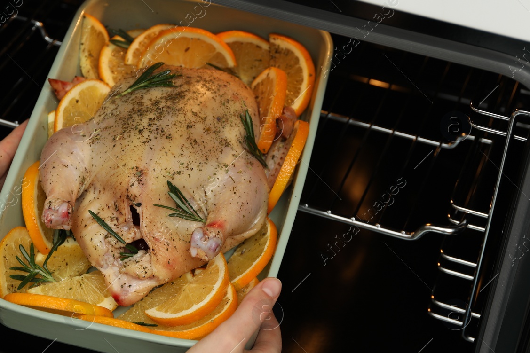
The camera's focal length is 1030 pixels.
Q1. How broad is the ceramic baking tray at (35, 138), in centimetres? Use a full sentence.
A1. Side to side, the width of the ceramic baking tray at (35, 138) is about 24.8 cm.

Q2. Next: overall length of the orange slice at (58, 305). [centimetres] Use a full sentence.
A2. The physical length of the orange slice at (58, 305) comes to roughly 8.7 cm.

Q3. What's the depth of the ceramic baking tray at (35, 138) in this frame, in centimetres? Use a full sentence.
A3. Looking through the camera, the ceramic baking tray at (35, 138) is about 89.0 cm away.

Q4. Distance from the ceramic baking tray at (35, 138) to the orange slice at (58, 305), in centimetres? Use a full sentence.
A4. The real-world distance between the orange slice at (58, 305) and the ceramic baking tray at (35, 138) is approximately 16.6 cm.

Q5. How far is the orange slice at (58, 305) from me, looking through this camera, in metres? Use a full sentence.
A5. The distance from the camera to the orange slice at (58, 305) is 0.802 m.

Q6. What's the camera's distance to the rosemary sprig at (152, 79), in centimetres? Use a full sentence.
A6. The camera is separated from the rosemary sprig at (152, 79) by 90.1 cm.

